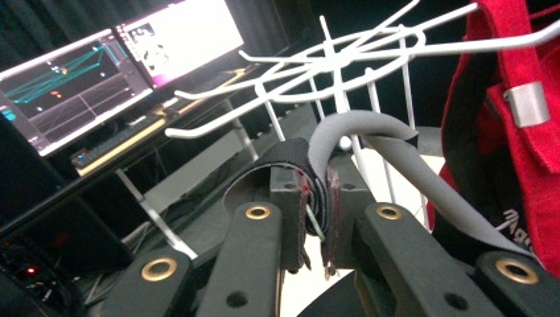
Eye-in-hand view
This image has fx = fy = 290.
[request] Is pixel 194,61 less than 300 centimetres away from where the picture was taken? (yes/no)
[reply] Yes.
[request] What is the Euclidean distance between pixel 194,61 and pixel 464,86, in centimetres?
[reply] Approximately 165.8 centimetres.
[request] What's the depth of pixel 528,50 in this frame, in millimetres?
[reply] Approximately 145 millimetres.
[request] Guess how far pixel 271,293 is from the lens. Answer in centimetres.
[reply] Approximately 5.0 centimetres.
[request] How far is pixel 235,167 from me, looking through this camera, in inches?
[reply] Approximately 92.0 inches.
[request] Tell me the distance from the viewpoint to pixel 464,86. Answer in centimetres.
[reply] Approximately 22.0 centimetres.
